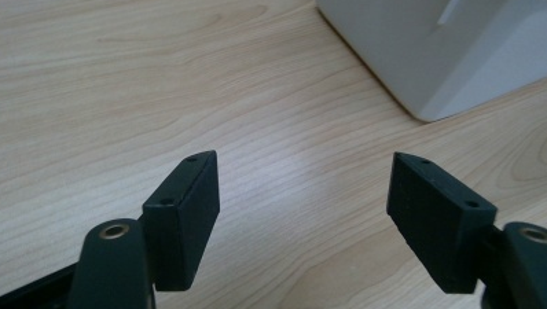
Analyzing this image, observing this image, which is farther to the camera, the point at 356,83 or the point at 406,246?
the point at 356,83

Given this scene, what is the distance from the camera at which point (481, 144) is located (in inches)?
8.24

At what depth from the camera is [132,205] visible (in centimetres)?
16.6

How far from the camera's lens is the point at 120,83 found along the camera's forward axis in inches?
8.19

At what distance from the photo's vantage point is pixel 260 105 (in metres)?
0.209

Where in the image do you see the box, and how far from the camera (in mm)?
(451, 52), 162 mm

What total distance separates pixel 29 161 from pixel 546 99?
0.372 meters

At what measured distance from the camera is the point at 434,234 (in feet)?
0.243

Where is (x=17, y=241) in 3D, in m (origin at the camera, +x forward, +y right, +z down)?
(0.151, -0.129, 0.044)

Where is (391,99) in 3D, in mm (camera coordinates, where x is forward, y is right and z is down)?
(222, 88, -41)

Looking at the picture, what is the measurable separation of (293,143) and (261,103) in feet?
0.126

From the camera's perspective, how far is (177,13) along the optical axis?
0.253m

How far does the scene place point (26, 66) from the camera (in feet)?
0.683

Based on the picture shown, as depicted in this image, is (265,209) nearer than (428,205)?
No

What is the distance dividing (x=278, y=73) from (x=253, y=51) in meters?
0.030

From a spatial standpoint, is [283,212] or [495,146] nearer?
[283,212]

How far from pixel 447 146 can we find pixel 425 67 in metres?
0.060

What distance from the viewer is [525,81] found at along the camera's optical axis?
0.731ft
